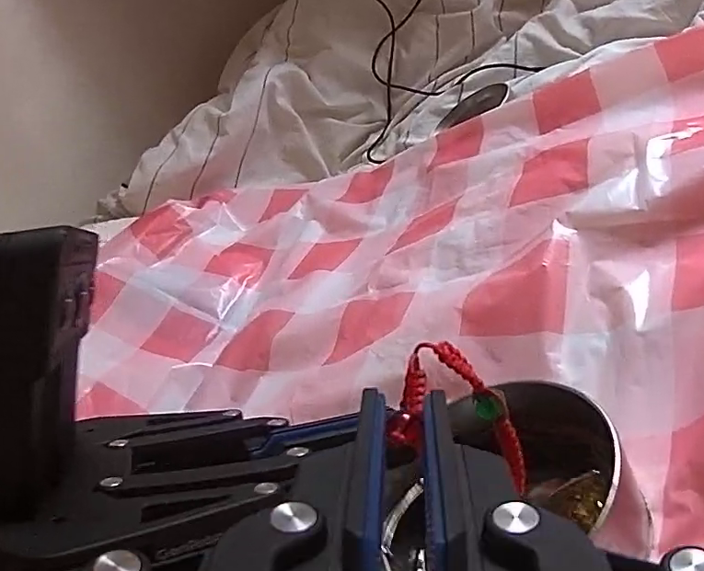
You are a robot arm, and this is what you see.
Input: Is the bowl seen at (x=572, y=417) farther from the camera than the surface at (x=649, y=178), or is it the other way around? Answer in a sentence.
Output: Checking the bowl seen at (x=572, y=417) against the surface at (x=649, y=178), the farther from the camera turns out to be the surface at (x=649, y=178).
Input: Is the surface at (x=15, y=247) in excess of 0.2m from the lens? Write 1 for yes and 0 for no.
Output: 0
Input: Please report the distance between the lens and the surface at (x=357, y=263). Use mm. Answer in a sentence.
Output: In camera coordinates, the surface at (x=357, y=263) has a depth of 462mm.
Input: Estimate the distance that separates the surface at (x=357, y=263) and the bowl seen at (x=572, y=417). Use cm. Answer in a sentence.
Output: The Euclidean distance from the surface at (x=357, y=263) to the bowl seen at (x=572, y=417) measures 29.0cm.
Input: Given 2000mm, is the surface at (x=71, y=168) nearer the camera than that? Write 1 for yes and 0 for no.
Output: 1
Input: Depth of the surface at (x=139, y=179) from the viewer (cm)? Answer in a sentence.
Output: In camera coordinates, the surface at (x=139, y=179) has a depth of 67.0cm.
